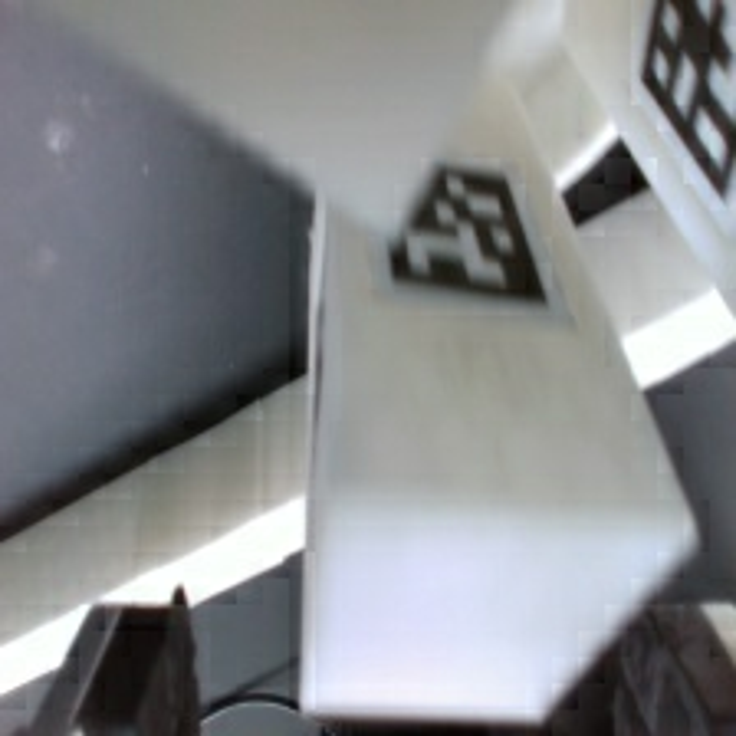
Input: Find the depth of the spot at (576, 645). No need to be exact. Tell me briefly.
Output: The spot at (576, 645) lies at roughly 0.06 m from the camera.
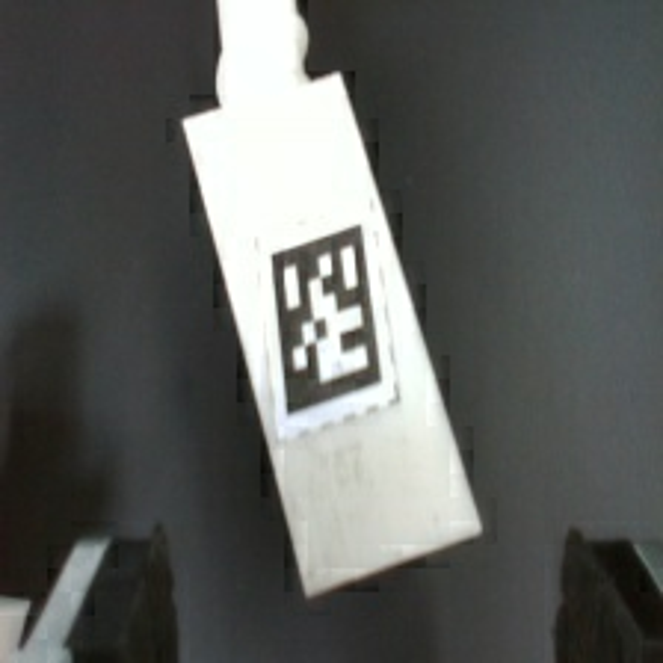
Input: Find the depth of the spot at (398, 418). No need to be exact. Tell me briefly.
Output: The spot at (398, 418) lies at roughly 0.09 m from the camera.
